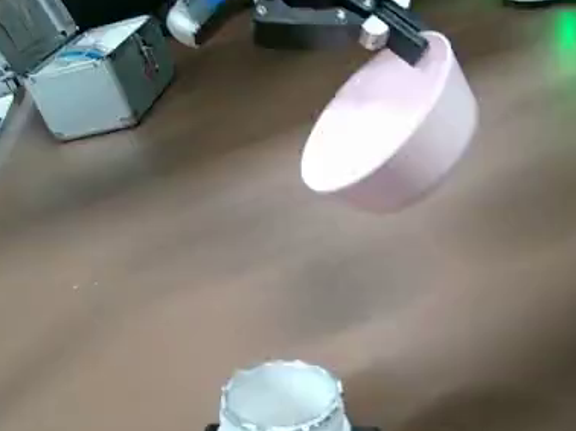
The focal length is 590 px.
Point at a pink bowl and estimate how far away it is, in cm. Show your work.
Position in the image: (375, 163)
Edges: (330, 193), (459, 65)
Span in pixels = sqrt((459 - 330)^2 + (193 - 65)^2) = 182 px
Real span ≈ 11.1 cm
Distance = focal length * real span / span in pixels = 590 * 11.1 / 182 = 36.0 cm
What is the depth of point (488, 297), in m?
0.46
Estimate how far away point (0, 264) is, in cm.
71.7
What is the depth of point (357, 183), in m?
0.36
